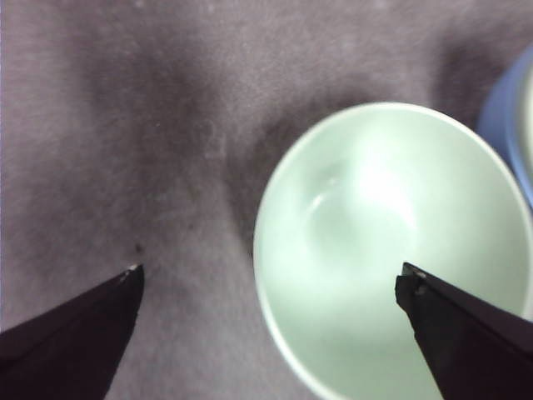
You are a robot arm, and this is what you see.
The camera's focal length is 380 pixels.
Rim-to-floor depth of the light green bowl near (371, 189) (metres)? 0.051
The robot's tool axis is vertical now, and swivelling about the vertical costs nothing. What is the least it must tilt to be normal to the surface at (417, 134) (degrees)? 67
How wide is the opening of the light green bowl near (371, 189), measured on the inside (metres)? 0.130
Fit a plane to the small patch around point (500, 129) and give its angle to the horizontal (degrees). 72
